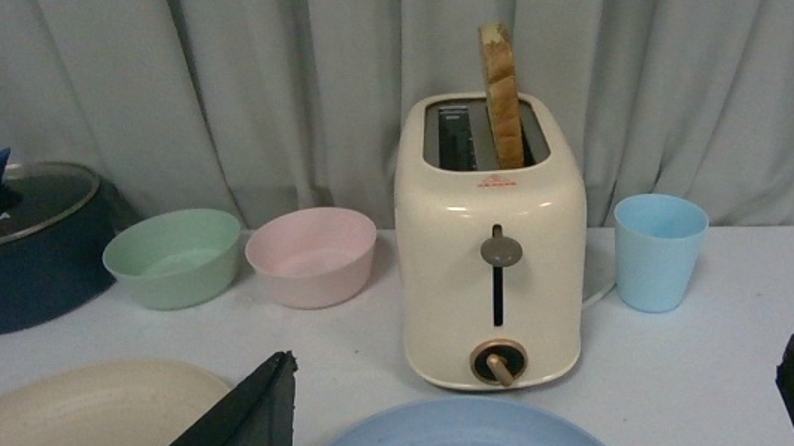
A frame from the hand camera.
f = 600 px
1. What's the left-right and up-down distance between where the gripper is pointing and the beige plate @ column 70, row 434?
Left 276 mm / down 256 mm.
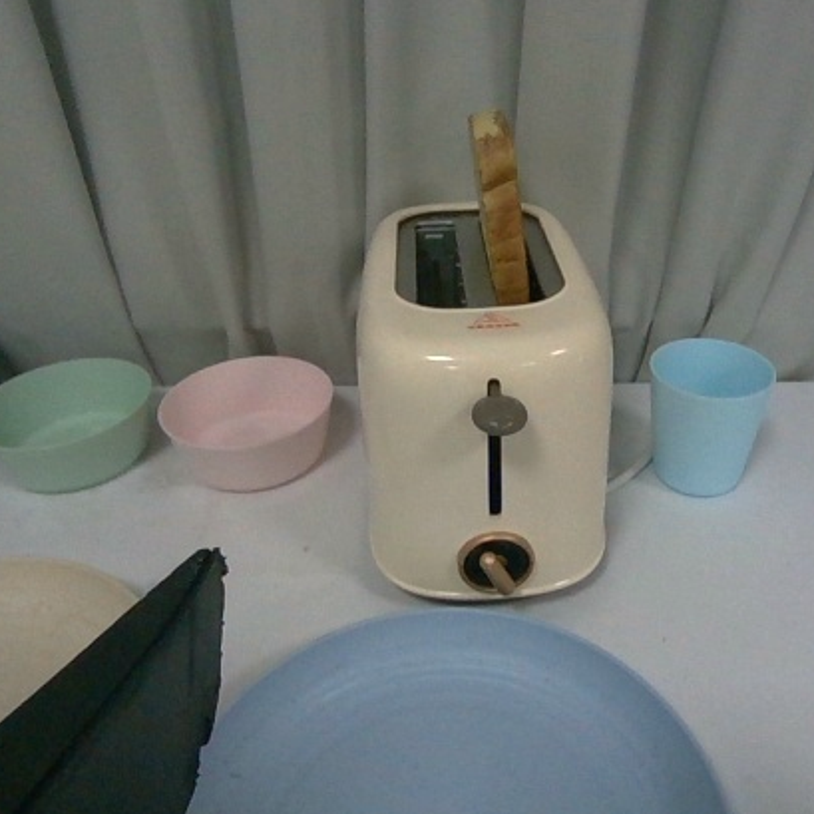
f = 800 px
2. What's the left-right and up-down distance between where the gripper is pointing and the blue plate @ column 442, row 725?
Left 12 mm / down 251 mm.
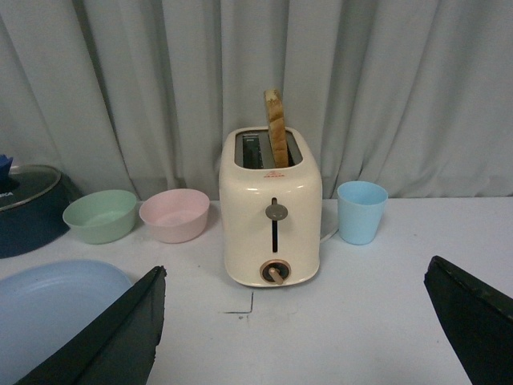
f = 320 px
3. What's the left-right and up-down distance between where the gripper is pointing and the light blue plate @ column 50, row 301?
Left 274 mm / down 251 mm.
